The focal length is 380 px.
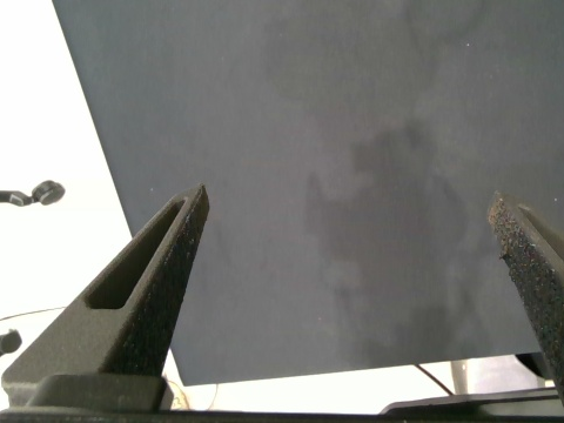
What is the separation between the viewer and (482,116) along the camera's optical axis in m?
0.273

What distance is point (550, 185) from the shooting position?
0.885 ft

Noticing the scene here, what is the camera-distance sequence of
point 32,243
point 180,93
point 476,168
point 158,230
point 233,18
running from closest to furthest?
point 158,230
point 476,168
point 233,18
point 180,93
point 32,243

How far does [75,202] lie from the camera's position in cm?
131.4

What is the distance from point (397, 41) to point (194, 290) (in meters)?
0.281

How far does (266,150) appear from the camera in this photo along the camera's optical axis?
324 mm

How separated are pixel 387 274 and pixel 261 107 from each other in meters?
0.175

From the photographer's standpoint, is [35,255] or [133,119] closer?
[133,119]

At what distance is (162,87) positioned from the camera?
335 mm

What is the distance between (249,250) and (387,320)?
0.448 ft

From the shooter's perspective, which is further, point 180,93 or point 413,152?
point 180,93

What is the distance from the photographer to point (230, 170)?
336 millimetres

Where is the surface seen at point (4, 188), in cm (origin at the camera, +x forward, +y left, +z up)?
(134.3, 91.6, 7.6)

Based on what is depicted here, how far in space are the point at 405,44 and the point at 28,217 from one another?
4.759ft

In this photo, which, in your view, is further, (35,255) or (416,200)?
(35,255)

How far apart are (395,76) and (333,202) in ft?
0.362

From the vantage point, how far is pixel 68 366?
0.234 feet

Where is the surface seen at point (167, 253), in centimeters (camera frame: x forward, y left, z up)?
(9.6, 2.8, -1.0)

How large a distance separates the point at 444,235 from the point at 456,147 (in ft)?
0.233

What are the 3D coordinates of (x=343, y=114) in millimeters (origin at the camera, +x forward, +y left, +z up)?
(300, -50, 77)

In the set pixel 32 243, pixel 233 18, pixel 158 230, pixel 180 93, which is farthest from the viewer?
pixel 32 243

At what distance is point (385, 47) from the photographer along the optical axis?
281 millimetres

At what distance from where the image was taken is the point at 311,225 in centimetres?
32.8
